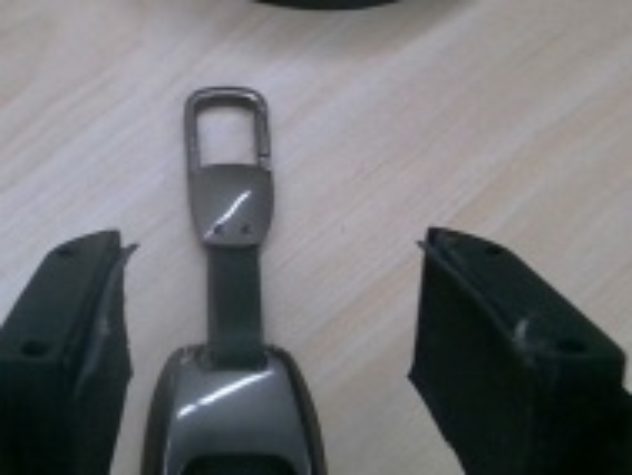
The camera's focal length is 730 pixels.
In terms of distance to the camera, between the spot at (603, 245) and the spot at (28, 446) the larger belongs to the spot at (603, 245).
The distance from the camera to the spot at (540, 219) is 200 mm.
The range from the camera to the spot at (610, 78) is 214 mm.
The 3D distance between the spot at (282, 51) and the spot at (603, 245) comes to 98 mm.
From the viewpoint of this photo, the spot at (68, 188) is 174 mm away.
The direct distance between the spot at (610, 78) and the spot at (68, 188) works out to 150 mm.
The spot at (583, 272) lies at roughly 200 mm from the camera.
